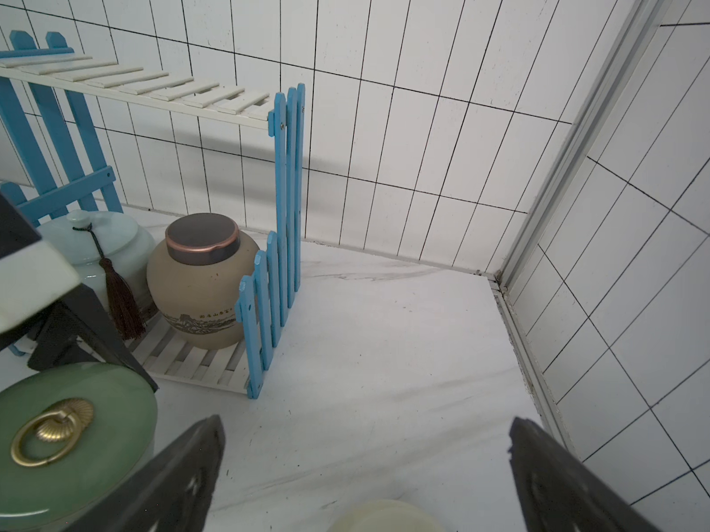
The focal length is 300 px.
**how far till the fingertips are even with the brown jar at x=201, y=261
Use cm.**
Around 21.2cm to go.

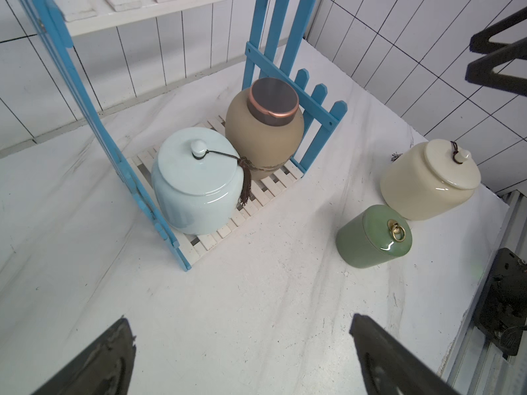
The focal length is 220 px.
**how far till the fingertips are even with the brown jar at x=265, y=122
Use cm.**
Around 24.9cm to go.

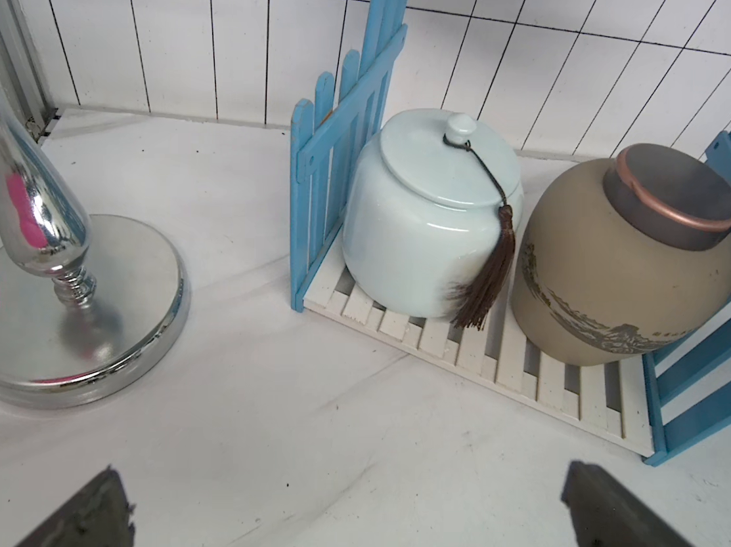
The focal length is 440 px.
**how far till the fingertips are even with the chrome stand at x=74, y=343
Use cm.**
Around 16.7cm to go.

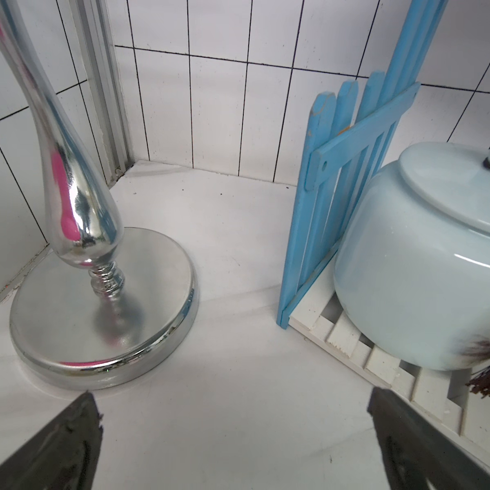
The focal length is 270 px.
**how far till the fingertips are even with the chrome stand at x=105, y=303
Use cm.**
Around 11.3cm to go.

